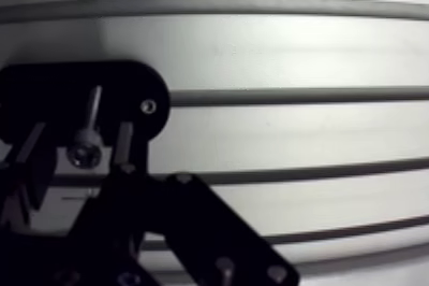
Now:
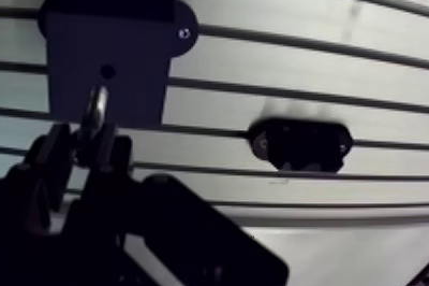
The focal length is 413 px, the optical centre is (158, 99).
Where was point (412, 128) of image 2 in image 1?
[302, 53]
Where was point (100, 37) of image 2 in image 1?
out of view
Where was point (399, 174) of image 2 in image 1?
[325, 163]
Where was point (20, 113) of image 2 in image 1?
out of view
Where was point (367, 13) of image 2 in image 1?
out of view
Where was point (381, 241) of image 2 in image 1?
out of view
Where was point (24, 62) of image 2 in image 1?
out of view
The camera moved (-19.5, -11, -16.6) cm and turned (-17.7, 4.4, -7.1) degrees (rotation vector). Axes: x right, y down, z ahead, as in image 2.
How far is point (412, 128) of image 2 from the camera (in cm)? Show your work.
Same point in image 1: (302, 53)
Lens distortion: too large to triangulate
Depth ≈ 36.7 cm
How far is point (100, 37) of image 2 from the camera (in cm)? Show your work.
Same point in image 1: out of view, so can't triangulate
Depth ≈ 23.2 cm
